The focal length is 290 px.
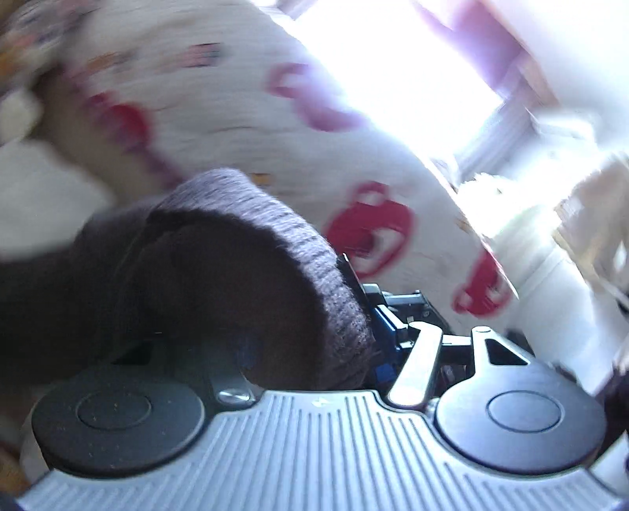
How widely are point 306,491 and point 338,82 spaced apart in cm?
62.4

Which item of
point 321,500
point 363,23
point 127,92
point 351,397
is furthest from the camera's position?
point 363,23

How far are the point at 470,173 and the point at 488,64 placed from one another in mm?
1045

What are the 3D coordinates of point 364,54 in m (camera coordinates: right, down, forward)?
(0.359, -1.576, 1.975)

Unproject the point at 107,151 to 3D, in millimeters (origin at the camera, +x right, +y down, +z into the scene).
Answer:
(-440, -211, 477)

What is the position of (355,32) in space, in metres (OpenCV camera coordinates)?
(0.294, -1.765, 1.906)

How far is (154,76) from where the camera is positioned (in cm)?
43.0

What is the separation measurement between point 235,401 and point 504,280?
0.861 meters

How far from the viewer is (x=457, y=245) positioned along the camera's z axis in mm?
656

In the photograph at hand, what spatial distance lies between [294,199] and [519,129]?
9.012 feet

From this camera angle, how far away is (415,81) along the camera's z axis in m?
2.041

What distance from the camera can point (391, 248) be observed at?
0.614 meters

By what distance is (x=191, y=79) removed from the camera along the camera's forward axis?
1.466 feet

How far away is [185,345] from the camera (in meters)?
0.085

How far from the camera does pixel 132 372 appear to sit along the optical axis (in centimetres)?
6.4

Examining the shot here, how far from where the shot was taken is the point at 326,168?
0.552 metres

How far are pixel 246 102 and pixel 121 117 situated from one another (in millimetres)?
263

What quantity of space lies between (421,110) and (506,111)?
879 mm

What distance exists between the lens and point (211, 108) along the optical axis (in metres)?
0.474

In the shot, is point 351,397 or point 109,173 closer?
point 351,397

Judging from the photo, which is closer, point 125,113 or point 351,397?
point 351,397

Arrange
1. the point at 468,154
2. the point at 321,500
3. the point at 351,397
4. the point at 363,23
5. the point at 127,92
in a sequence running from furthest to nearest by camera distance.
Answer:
the point at 468,154
the point at 363,23
the point at 127,92
the point at 351,397
the point at 321,500

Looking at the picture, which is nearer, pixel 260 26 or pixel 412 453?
pixel 412 453
